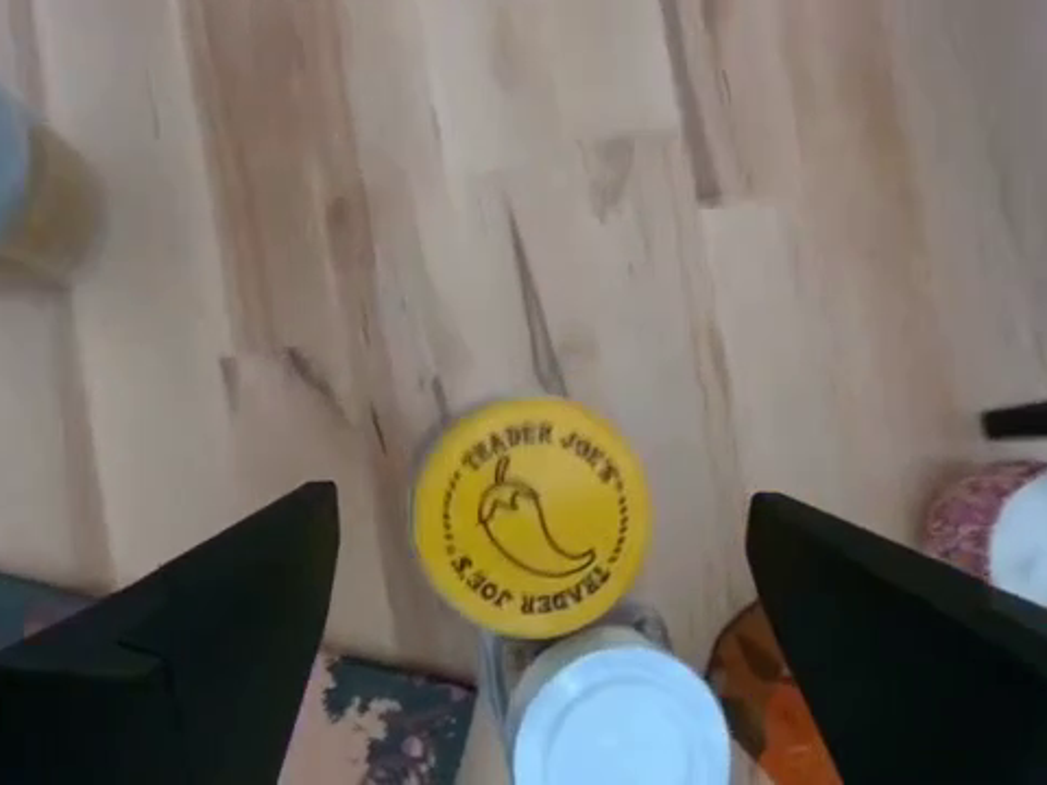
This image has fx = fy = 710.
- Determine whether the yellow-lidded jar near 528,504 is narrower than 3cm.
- No
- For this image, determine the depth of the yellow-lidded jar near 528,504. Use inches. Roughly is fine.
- It's about 5in away.
